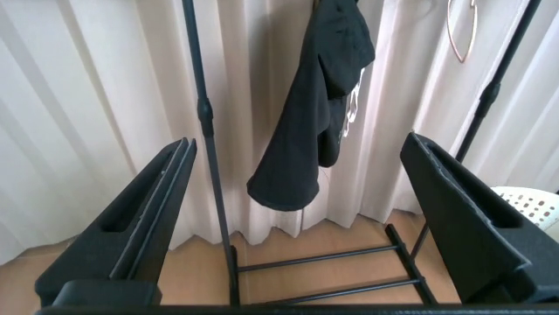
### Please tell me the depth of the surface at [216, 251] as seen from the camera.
1.278 m

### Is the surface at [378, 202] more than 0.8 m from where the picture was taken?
yes

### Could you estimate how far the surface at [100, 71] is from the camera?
0.773 m

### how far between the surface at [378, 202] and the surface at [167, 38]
1.078 m

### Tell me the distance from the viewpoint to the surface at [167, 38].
0.758 m

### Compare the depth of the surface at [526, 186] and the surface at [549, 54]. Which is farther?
the surface at [526, 186]

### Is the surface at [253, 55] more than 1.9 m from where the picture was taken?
no

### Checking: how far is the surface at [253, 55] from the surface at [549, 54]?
1.006 m

